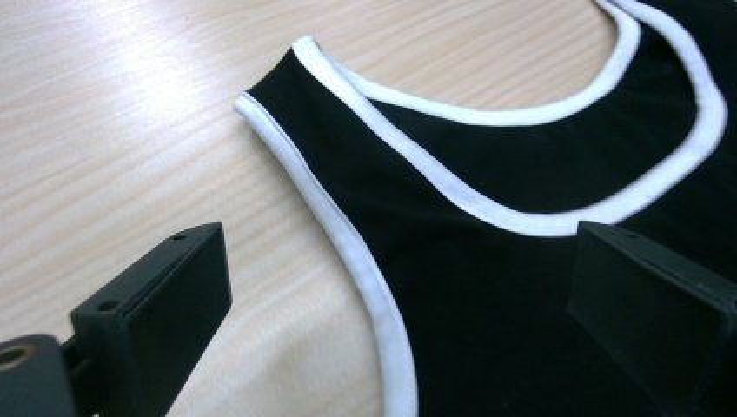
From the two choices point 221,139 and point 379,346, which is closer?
point 379,346

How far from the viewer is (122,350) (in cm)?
5.7

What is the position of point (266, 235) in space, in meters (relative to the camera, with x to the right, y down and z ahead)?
(-0.043, 0.011, 0.158)

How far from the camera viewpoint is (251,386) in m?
0.130

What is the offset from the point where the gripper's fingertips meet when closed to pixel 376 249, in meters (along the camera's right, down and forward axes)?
(-0.007, 0.014, 0.040)

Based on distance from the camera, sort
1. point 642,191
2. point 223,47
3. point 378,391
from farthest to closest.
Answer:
point 223,47, point 642,191, point 378,391

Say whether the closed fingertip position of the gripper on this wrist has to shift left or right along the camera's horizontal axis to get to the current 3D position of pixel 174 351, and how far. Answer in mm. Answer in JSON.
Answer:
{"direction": "left", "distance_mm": 46}

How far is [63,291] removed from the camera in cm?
14.5

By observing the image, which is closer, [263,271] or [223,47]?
[263,271]

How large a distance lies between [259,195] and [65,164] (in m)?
0.095

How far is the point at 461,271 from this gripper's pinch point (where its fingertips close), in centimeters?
5.1

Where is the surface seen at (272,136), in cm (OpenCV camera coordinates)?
(-4.2, -3.2, 16.6)

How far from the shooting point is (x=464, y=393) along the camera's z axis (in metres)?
0.128

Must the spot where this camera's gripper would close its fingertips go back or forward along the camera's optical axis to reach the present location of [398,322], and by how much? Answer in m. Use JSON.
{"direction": "forward", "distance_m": 0.028}

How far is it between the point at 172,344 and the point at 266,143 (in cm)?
11.4

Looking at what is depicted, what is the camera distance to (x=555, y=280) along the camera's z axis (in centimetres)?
14.8

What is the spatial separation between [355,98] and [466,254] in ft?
0.287

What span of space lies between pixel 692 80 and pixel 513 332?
0.182m

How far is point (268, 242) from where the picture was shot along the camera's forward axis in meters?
0.157

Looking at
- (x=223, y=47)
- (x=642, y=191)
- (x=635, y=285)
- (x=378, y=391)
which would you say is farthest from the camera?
(x=223, y=47)

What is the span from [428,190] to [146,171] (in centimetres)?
12.9

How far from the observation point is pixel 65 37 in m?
0.219

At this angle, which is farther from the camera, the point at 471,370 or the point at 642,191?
the point at 642,191

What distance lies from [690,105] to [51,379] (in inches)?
10.62

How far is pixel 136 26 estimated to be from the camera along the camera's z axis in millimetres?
225

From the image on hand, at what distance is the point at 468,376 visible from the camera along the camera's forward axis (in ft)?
0.428

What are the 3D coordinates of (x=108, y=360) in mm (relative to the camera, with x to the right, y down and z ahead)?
(-40, 23, 57)
